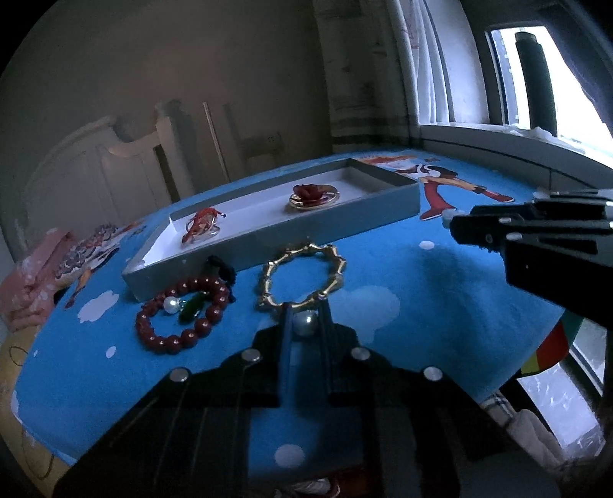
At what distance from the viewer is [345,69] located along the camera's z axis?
608 mm

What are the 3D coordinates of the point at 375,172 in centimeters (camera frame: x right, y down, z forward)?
(8.8, -10.0, 27.7)

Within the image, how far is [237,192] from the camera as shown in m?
0.33

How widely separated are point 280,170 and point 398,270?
1.503ft

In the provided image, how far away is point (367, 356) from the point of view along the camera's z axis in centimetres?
6.9

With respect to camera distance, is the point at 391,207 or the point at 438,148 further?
the point at 438,148

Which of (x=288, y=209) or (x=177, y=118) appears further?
(x=177, y=118)

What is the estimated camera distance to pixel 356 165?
1.061 feet

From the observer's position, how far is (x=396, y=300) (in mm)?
130

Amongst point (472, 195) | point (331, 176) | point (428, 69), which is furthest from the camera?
point (428, 69)

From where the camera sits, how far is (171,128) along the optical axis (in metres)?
0.77

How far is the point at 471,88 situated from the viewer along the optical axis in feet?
1.62

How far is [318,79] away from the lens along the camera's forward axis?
33.02 inches

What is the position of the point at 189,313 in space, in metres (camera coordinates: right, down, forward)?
(-0.084, 0.045, 0.153)

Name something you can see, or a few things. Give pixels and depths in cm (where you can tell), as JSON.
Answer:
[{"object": "gold link bracelet", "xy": [302, 276]}, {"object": "white pearl", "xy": [305, 323], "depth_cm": 11.4}, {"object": "dark red bead bracelet", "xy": [179, 313]}]

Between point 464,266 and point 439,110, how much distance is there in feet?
2.13

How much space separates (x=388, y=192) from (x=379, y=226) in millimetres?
32

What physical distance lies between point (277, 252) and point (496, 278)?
0.554 ft
